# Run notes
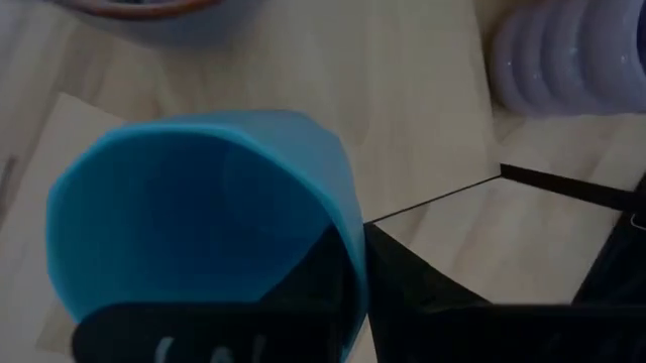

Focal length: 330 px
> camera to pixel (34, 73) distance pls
0.190 m.
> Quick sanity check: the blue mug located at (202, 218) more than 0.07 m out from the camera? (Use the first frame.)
Yes.
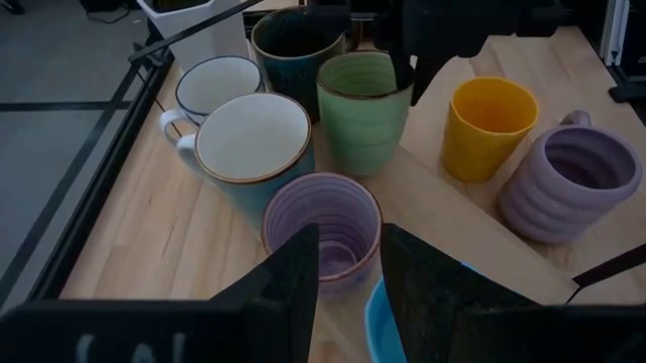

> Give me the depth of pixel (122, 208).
0.420 m.
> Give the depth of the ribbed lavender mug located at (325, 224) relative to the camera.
0.292 m.
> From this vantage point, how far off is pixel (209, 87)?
0.330 m.
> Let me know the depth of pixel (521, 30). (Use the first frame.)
0.219 m.
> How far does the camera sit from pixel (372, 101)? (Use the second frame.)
0.268 m.
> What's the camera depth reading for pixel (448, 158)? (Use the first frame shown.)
0.214 m.
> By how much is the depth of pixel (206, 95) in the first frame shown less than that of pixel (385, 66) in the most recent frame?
0.145 m.
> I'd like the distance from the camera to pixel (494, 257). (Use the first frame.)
0.294 m.
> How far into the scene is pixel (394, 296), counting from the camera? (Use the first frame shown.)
0.067 m.
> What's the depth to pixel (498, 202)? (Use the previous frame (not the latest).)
0.283 m.
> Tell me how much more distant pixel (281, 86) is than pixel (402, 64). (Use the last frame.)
0.077 m.
